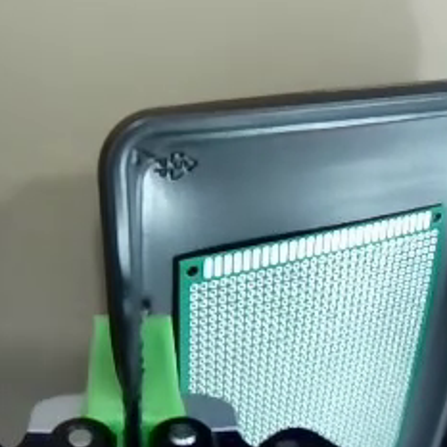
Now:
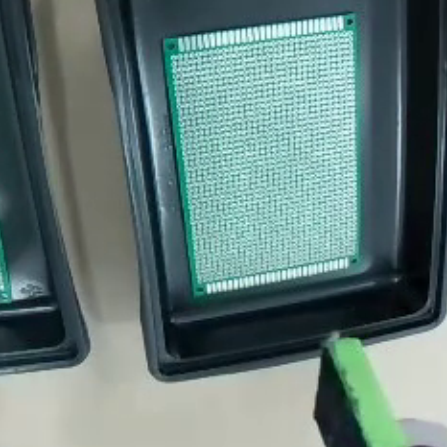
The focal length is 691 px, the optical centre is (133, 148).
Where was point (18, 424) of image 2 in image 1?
out of view
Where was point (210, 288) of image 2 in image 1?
out of view
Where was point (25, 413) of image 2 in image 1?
out of view
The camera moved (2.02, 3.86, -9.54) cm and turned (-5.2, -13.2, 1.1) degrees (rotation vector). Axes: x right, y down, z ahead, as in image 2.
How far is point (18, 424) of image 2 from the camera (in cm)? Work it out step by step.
In image 1: out of view, so can't triangulate
Estimated depth: about 33.9 cm
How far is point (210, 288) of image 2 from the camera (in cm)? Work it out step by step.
In image 1: out of view, so can't triangulate
Estimated depth: about 30.8 cm
